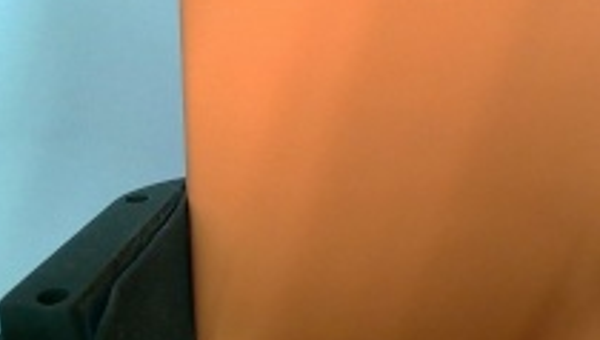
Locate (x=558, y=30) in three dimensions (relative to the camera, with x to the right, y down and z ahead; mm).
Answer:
(32, -18, 74)

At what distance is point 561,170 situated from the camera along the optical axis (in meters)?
0.077

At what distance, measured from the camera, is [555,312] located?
0.265ft

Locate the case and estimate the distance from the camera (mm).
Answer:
(444, 158), 79 mm

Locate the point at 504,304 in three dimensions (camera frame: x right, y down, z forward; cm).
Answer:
(2.8, 1.9, 8.2)

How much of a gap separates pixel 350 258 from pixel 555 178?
29 millimetres

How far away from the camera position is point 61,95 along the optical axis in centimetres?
19.0

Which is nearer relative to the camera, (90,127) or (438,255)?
(438,255)

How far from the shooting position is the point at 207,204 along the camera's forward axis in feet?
0.284

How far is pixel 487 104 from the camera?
77 millimetres

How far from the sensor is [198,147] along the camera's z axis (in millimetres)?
85

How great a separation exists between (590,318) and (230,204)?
5.2 centimetres

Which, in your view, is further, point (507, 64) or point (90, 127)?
point (90, 127)

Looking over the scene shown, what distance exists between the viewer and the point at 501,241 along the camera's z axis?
8.0 cm

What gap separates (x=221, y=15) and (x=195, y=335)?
45mm

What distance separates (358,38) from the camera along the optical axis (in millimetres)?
78

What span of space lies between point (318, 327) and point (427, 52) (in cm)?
4.0
